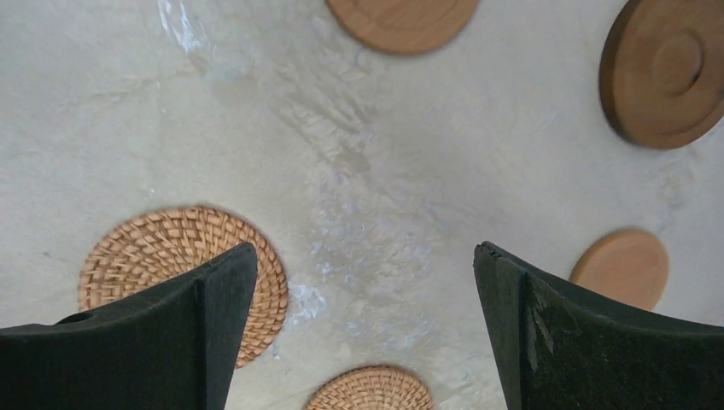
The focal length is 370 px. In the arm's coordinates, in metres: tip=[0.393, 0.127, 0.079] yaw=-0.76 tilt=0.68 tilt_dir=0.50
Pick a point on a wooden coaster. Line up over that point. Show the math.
Wooden coaster: at (662, 60)
Where the gripper would land: (337, 208)
Error right in the picture ≈ 0.207 m
Error up in the picture ≈ 0.085 m
Picture right, in the arm's axes = (cos(yaw), sin(yaw)) = (cos(-0.76), sin(-0.76)) = (0.725, -0.689)
Picture up, in the arm's axes = (-sin(yaw), cos(yaw)) = (0.689, 0.725)
Move = error right × picture right + error up × picture up = 0.207 × (0.725, -0.689) + 0.085 × (0.689, 0.725) = (0.209, -0.081) m
Goal = tip + move = (0.393, 0.127) + (0.209, -0.081) = (0.602, 0.046) m
Distance to move = √(0.209² + (-0.081)²) = 0.224 m
Already lined up (within 0.02 m)? 0.224 ≥ 0.02, so no
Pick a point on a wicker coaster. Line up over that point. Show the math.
Wicker coaster: at (378, 388)
Where the gripper would land: (337, 208)
Error right in the picture ≈ 0.028 m
Error up in the picture ≈ -0.134 m
Picture right, in the arm's axes = (cos(yaw), sin(yaw)) = (cos(-0.76), sin(-0.76)) = (0.725, -0.689)
Picture up, in the arm's axes = (-sin(yaw), cos(yaw)) = (0.689, 0.725)
Move = error right × picture right + error up × picture up = 0.028 × (0.725, -0.689) + (-0.134) × (0.689, 0.725) = (-0.072, -0.116) m
Goal = tip + move = (0.393, 0.127) + (-0.072, -0.116) = (0.321, 0.011) m
Distance to move = √((-0.072)² + (-0.116)²) = 0.137 m
Already lined up (within 0.02 m)? 0.137 ≥ 0.02, so no
